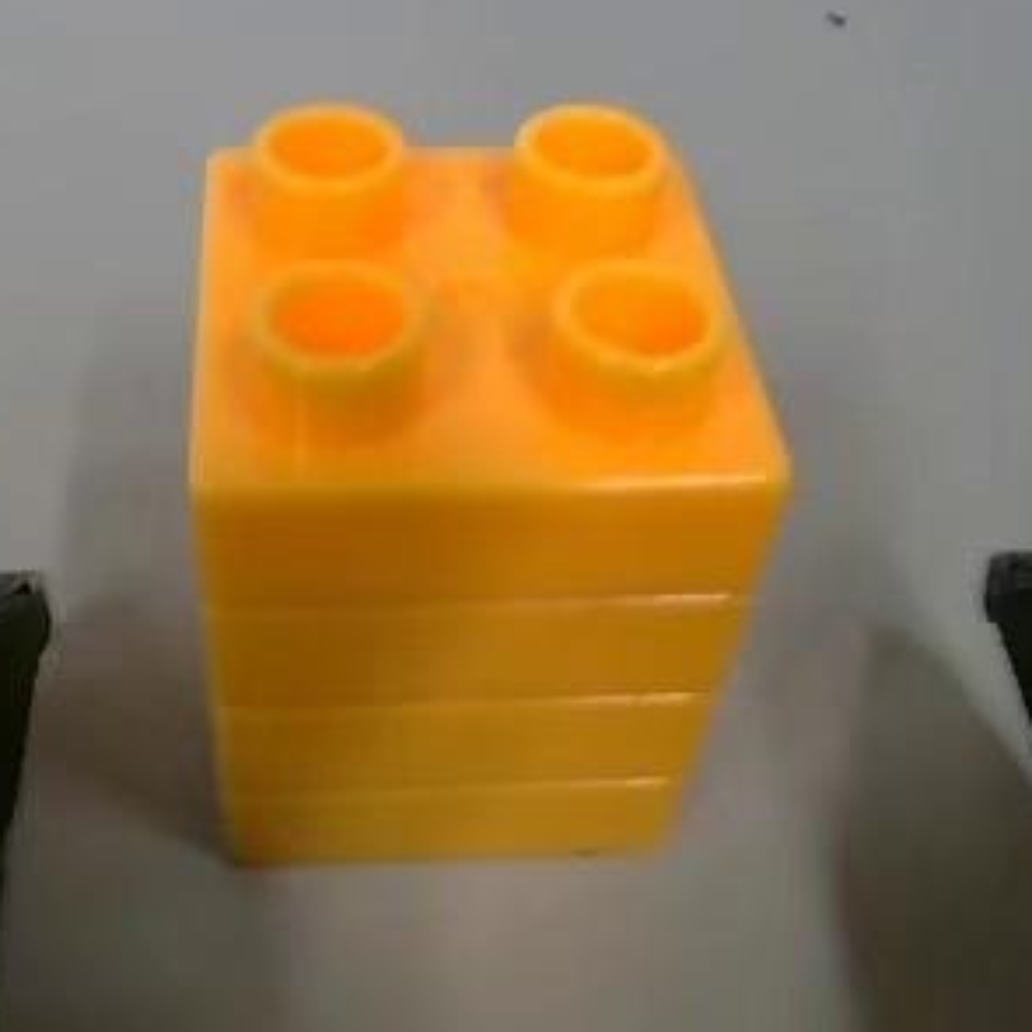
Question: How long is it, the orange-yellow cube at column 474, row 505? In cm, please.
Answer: It measures roughly 4.9cm.

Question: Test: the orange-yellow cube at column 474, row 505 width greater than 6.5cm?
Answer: No

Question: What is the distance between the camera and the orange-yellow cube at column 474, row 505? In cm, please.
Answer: Maybe 7.4cm.

